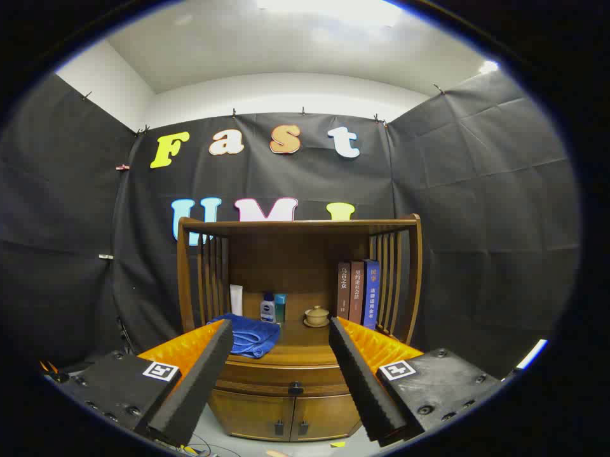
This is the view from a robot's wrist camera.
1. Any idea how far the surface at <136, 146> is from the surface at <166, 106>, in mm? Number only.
669
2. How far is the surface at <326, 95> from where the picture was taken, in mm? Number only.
1454
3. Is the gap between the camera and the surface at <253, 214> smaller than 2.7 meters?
yes
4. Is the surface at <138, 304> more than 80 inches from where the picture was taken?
no
